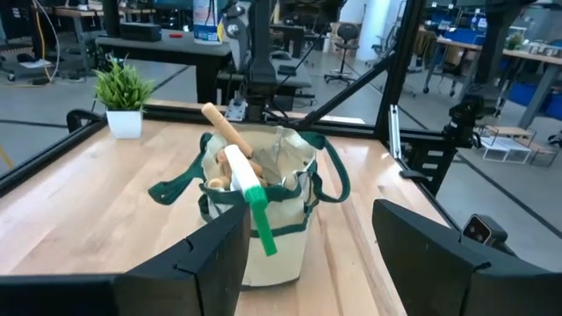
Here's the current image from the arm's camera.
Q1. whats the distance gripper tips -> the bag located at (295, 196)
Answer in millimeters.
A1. 161

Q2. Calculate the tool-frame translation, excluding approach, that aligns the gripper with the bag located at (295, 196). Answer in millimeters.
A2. 1 right, then 68 down

